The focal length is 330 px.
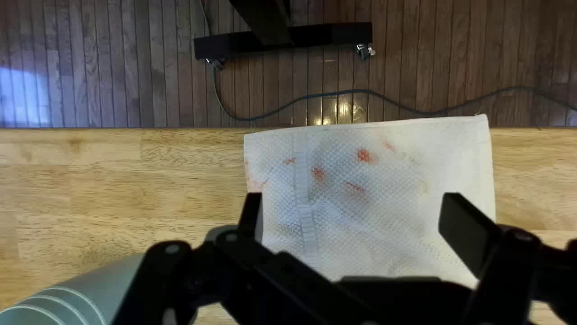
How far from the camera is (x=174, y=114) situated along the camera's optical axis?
137.3 centimetres

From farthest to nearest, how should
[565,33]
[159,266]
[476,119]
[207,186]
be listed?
[565,33] > [207,186] > [476,119] > [159,266]

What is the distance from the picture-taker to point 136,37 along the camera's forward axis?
1.363 m

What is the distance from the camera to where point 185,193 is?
1.336 feet

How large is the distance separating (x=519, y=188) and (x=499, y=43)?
1068 mm

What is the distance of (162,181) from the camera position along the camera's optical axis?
0.409 m

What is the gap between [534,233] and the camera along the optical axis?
14.59 inches

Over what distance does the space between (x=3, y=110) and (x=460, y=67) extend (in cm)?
192.9

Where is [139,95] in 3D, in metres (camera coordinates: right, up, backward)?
(-0.636, 0.291, -1.385)

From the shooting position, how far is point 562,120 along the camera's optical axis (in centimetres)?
119.5

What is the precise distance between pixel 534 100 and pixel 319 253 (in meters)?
1.220

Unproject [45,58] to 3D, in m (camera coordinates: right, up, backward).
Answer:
(-1.061, 0.462, -1.430)

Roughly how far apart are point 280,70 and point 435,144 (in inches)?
40.07

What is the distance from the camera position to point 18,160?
43.1 centimetres

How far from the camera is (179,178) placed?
0.406 m

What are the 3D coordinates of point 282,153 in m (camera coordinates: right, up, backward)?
(-0.010, 0.014, -0.384)

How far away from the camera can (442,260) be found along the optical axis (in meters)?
0.373

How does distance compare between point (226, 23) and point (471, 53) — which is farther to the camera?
point (226, 23)

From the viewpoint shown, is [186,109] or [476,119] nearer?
[476,119]

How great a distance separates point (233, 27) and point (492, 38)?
0.966 metres

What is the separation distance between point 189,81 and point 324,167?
1126 millimetres

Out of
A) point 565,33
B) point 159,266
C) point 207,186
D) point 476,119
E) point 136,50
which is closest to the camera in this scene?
point 159,266

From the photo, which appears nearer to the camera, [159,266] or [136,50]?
[159,266]
